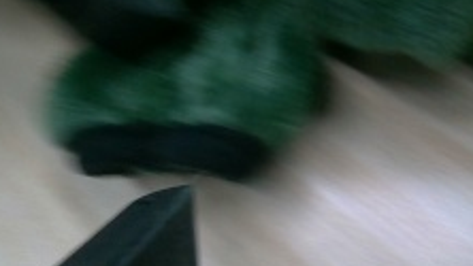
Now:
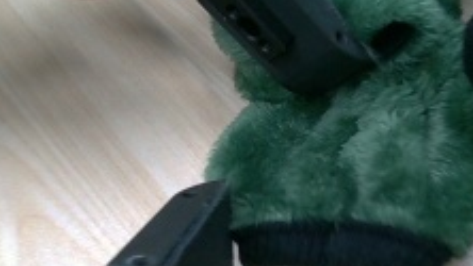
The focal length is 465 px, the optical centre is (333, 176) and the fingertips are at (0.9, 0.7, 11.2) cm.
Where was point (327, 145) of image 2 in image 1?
[156, 62]
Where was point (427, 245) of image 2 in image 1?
[241, 140]
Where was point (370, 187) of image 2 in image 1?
[192, 94]
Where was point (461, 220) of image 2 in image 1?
[270, 119]
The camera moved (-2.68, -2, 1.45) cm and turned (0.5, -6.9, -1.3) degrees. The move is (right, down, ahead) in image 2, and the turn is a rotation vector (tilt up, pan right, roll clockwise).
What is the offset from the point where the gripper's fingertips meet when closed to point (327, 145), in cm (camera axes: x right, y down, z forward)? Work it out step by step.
Same point in image 1: (156, 62)
Lens distortion: small
Without the rotation = (156, 62) rotated by (-0.5, 6.9, 1.3) degrees = (220, 67)
Shift in x = 220 - 327 = -107 px
Pixels from centre = 220 - 333 = -113 px
Depth = (focal length * move right - pixels from centre * move ahead) / shift = (465 * (-2.68) - (-113) * 1.45) / (-107) = (-1246.2 - (-163.85)) / (-107) = -1082.35 / (-107) = 10.1 cm
Right of the camera = (x - centre x) * depth / focal length = (327 - 333) * 10.1 / 465 = -0.1 cm
Down from the camera = (y - centre y) * depth / focal length = (145 - 176) * 10.1 / 465 = -0.7 cm
Offset = (right, down, depth) - fingertips = (-0.1, -0.7, 10.1) - (0.9, 0.7, 11.2) = (-1.0, -1.4, -1.1) cm
Would closing now pinch that exact spot? maybe
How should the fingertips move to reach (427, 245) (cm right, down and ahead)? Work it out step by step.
Same point in image 1: (241, 140)
Lens distortion: small
Without the rotation = (241, 140) rotated by (-0.5, 6.9, 1.3) degrees = (299, 143)
Shift in x = 299 - 427 = -128 px
Pixels from centre = 299 - 333 = -34 px
Depth = (focal length * move right - pixels from centre * move ahead) / shift = (465 * (-2.68) - (-34) * 1.45) / (-128) = (-1246.2 - (-49.3)) / (-128) = -1196.9 / (-128) = 9.4 cm
Right of the camera = (x - centre x) * depth / focal length = (427 - 333) * 9.4 / 465 = 1.9 cm
Down from the camera = (y - centre y) * depth / focal length = (245 - 176) * 9.4 / 465 = 1.4 cm
Offset = (right, down, depth) - fingertips = (1.9, 1.4, 9.4) - (0.9, 0.7, 11.2) = (1.0, 0.7, -1.8) cm
Would closing now pinch that exact spot? yes
